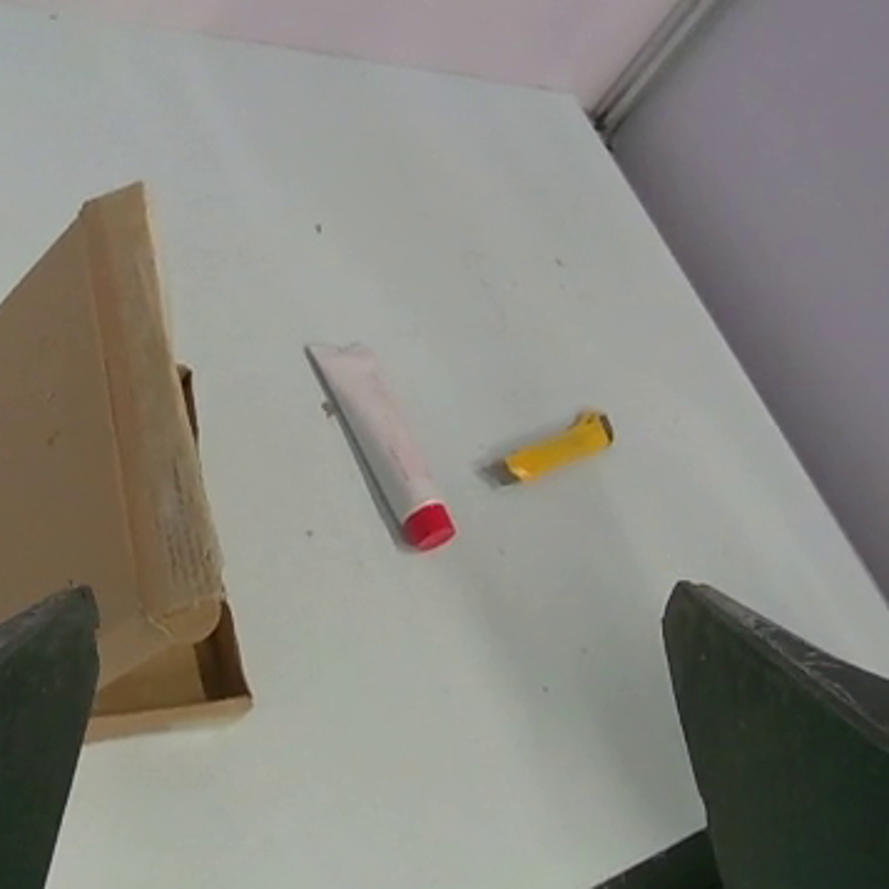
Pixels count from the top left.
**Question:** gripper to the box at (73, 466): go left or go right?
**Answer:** That's left.

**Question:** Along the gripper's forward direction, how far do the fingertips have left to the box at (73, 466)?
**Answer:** Close to 17.4 centimetres.

